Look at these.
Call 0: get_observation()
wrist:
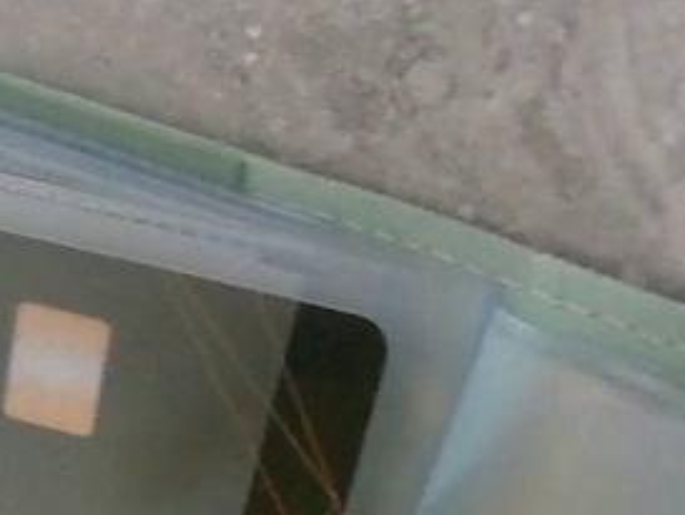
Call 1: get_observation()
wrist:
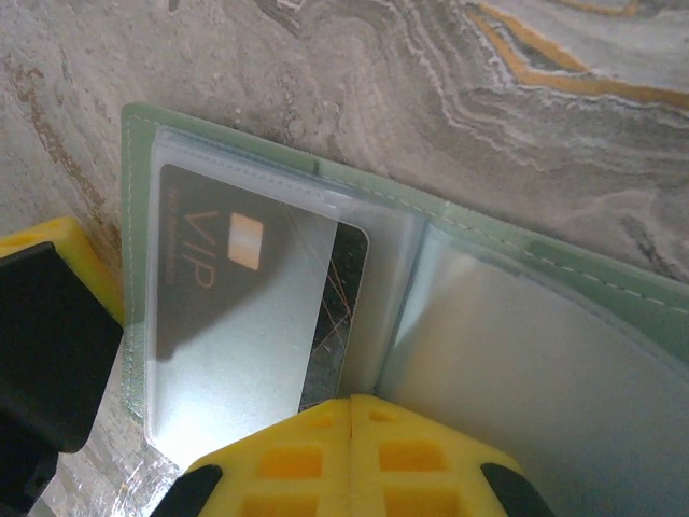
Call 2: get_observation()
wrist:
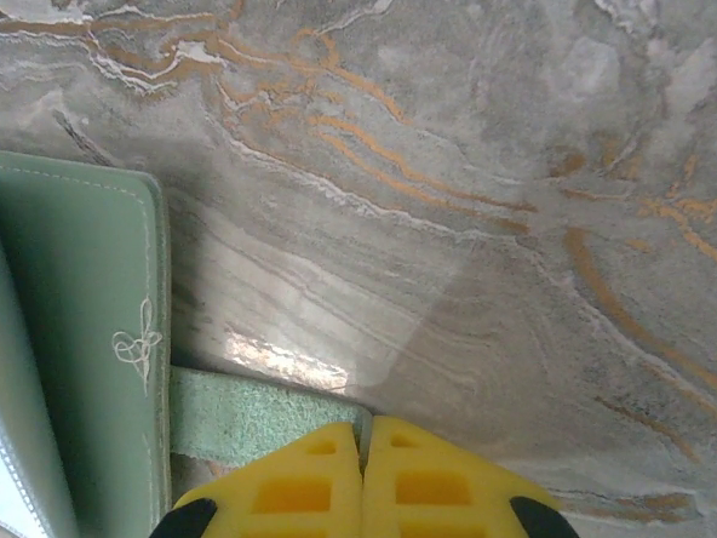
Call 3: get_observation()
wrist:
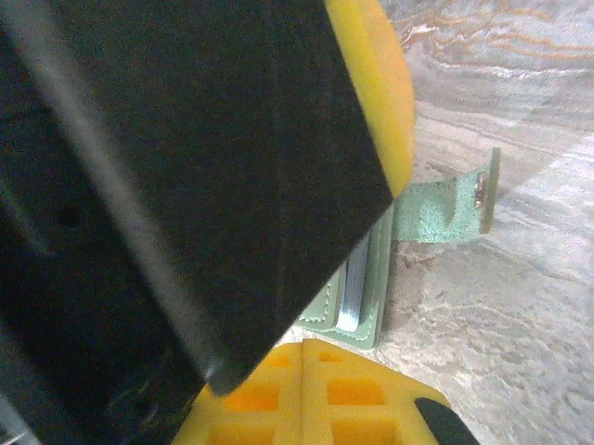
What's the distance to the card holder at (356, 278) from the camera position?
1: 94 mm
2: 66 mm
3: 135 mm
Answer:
3: 135 mm
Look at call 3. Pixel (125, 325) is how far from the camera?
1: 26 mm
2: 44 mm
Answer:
2: 44 mm
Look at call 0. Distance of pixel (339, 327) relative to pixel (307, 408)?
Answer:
8 mm
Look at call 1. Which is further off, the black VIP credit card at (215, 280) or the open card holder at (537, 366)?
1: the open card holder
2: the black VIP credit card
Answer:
2: the black VIP credit card
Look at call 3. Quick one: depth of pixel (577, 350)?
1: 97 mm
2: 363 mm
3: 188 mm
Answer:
1: 97 mm
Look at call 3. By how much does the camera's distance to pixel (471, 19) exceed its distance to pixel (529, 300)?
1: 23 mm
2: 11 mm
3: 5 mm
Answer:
1: 23 mm
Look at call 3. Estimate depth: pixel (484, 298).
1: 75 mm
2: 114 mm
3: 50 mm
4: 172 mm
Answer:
2: 114 mm
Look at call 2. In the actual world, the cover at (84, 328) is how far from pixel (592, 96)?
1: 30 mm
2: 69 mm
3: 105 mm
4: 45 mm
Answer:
3: 105 mm
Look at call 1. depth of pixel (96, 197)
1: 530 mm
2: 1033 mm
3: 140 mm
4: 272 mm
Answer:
3: 140 mm
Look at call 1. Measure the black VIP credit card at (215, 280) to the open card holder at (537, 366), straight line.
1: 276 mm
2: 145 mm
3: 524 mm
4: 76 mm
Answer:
4: 76 mm
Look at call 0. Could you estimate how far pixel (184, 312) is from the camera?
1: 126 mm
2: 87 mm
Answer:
2: 87 mm
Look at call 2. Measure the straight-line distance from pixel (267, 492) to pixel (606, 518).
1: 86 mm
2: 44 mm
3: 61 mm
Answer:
3: 61 mm
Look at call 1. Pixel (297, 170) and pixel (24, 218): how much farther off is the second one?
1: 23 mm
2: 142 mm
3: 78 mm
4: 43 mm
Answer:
3: 78 mm
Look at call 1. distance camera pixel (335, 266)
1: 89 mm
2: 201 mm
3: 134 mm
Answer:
1: 89 mm
